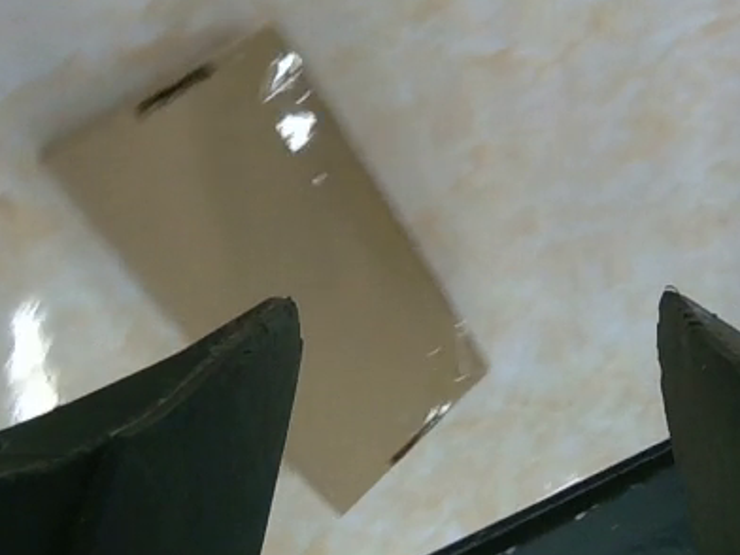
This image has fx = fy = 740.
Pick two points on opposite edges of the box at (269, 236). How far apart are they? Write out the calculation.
Actual size ~ 17.9 cm
Opposite edges: (156, 89), (422, 435)
Size in pixels = sqrt((422 - 156)**2 + (435 - 89)**2) = 436 px
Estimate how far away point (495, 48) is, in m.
0.391
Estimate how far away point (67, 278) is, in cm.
28.9
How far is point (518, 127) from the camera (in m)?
0.403
